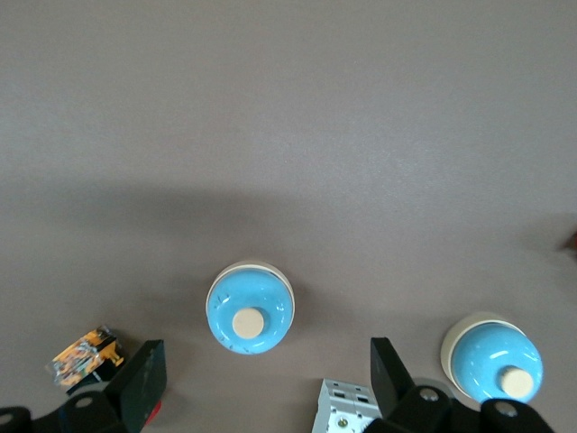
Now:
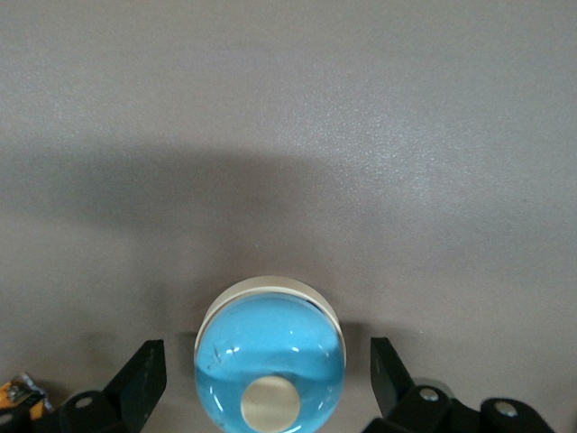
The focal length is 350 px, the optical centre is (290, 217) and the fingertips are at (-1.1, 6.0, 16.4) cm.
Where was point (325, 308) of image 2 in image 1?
[281, 276]
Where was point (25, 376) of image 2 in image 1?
[104, 326]
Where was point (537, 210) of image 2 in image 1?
[405, 217]
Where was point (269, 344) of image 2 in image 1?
[247, 293]
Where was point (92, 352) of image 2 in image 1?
[145, 310]
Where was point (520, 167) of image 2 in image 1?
[392, 192]
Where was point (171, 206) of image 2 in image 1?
[191, 221]
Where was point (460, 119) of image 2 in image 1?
[354, 166]
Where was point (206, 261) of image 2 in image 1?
[212, 252]
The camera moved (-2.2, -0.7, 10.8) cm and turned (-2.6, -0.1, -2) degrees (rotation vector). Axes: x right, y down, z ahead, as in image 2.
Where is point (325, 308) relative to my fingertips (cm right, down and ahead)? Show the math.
Same point in image 1: (281, 276)
Lens distortion: small
Without the rotation = (281, 276) rotated by (2.6, 0.1, 2) degrees = (280, 259)
Disparity in y = 259 - 308 = -49 px
Pixels from centre = 259 - 217 = 42 px
Depth = (focal length · move down - pixels from centre · move ahead) / disparity = (350 · (-0.7) - 42 · 10.8) / (-49) = (-245 - 453.6) / (-49) = -698.6 / (-49) = 14.3 cm
Right of the camera = (x - centre x) · depth / focal length = (325 - 290) · 14.3 / 350 = 1.4 cm
Down from the camera = (y - centre y) · depth / focal length = (308 - 217) · 14.3 / 350 = 3.7 cm
Offset = (right, down, depth) - fingertips = (1.4, 3.7, 14.3) - (-1.1, 6.0, 16.4) = (2.5, -2.3, -2.1) cm
Is that point where the fingertips would close? no
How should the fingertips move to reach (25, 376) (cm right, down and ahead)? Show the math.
Same point in image 1: (104, 326)
Lens distortion: small
Without the rotation = (104, 326) rotated by (2.6, 0.1, 2) degrees = (104, 302)
Disparity in x = 104 - 25 = 79 px
Pixels from centre = 104 - 290 = -186 px
Depth = (focal length · move right - pixels from centre · move ahead) / disparity = (350 · (-2.2) - (-186) · 10.8) / 79 = (-770 - (-2008.8)) / 79 = 1238.8 / 79 = 15.7 cm
Right of the camera = (x - centre x) · depth / focal length = (25 - 290) · 15.7 / 350 = -11.9 cm
Down from the camera = (y - centre y) · depth / focal length = (376 - 217) · 15.7 / 350 = 7.1 cm
Offset = (right, down, depth) - fingertips = (-11.9, 7.1, 15.7) - (-1.1, 6.0, 16.4) = (-10.8, 1.1, -0.7) cm
Is that point where the fingertips would close? no
